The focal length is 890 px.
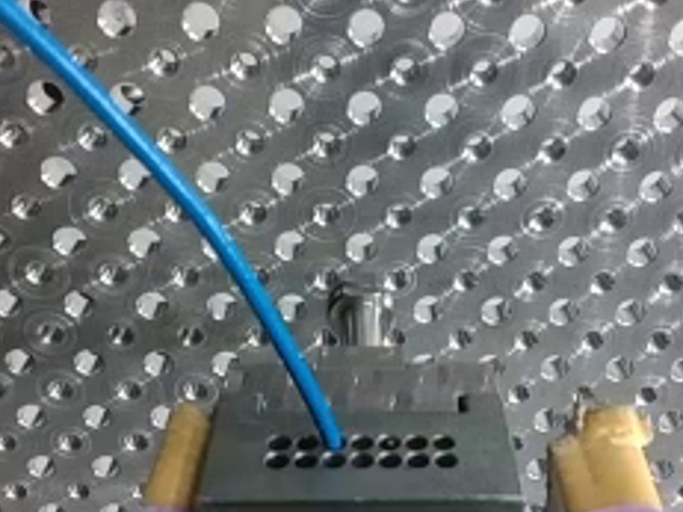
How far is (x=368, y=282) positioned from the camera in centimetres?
25.5

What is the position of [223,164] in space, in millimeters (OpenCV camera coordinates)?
(-31, -24, 239)

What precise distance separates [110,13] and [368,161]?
0.237ft

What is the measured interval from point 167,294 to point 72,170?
0.139ft

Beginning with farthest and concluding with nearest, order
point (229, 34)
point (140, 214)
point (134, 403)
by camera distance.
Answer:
point (134, 403), point (140, 214), point (229, 34)

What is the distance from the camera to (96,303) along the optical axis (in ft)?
0.851

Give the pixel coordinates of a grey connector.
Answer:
(362,486)

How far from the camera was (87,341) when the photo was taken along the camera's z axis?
265mm

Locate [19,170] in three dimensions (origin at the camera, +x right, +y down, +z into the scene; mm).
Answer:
(-84, -22, 241)

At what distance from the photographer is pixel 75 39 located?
225 mm

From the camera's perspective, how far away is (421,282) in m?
0.255

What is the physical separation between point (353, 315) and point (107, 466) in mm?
100

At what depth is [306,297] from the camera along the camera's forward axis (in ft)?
0.844

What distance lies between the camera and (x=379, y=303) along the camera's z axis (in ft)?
0.838

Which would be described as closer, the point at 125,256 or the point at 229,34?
the point at 229,34

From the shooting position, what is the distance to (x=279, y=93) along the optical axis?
9.06 inches

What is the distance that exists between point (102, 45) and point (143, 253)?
57 millimetres

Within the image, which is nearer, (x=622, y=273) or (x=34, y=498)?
(x=622, y=273)
